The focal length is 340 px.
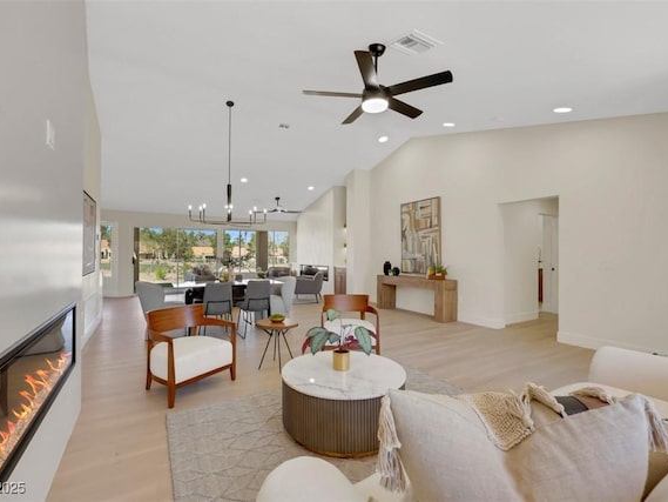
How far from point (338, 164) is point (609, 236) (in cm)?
540

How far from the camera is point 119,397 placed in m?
3.12

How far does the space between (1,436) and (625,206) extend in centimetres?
606

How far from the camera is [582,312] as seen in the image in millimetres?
4826

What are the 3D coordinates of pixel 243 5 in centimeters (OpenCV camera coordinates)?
(-75, -205, 285)

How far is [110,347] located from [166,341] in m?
2.49

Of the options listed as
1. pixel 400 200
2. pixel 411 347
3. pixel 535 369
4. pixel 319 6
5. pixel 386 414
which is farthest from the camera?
pixel 400 200

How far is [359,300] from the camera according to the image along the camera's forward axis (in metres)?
4.37

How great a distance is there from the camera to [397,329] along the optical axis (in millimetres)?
5827

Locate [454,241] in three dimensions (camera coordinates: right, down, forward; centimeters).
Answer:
(232, -18, 656)

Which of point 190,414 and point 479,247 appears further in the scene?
point 479,247

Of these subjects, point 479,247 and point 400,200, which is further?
point 400,200

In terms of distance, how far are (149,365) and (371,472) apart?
2.29 meters

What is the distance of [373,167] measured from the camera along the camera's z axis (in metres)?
8.51

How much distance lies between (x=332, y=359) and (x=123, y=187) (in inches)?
310

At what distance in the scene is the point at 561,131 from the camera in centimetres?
502

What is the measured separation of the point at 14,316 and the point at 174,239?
9.82 metres

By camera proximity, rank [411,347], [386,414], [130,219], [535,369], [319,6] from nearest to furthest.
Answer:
[386,414]
[319,6]
[535,369]
[411,347]
[130,219]

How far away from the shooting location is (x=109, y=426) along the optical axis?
263 cm

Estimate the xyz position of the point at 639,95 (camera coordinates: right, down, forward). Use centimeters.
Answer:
(324, -165, 363)

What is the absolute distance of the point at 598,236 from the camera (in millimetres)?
4657

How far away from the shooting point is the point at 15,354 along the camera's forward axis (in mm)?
1448

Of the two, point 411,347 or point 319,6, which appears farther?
point 411,347
